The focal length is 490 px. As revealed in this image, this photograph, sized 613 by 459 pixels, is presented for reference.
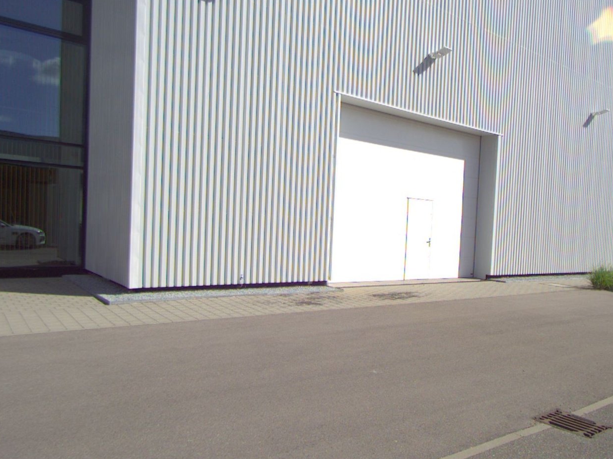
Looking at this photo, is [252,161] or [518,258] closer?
[252,161]

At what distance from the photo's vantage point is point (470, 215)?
51.3 ft

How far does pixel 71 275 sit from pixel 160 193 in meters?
3.31

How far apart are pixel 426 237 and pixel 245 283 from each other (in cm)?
641

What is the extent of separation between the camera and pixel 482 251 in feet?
50.4

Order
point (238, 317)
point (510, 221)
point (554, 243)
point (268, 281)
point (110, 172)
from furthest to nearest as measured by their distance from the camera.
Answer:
point (554, 243) > point (510, 221) > point (268, 281) > point (110, 172) > point (238, 317)

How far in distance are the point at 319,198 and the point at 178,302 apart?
4321mm

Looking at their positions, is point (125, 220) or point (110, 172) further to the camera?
point (110, 172)

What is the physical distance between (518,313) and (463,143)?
24.4 ft

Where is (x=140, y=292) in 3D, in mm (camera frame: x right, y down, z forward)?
(-2970, 1092, 8790)

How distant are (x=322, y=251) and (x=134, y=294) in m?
4.43

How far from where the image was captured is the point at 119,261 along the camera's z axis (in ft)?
30.0

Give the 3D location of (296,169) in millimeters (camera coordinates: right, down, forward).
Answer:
(-227, -1278, 10845)

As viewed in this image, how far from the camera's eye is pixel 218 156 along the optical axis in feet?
32.1

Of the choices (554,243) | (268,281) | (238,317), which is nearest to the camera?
(238,317)

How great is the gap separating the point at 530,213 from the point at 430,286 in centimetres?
660

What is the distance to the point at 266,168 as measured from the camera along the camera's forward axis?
10.4 meters

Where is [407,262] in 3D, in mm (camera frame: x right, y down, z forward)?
(2901, 932, 14031)

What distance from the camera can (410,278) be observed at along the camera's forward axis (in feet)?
44.5

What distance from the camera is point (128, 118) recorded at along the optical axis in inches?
344

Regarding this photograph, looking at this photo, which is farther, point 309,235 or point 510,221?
point 510,221

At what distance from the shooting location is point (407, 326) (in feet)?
24.5

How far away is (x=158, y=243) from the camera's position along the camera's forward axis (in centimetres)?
914
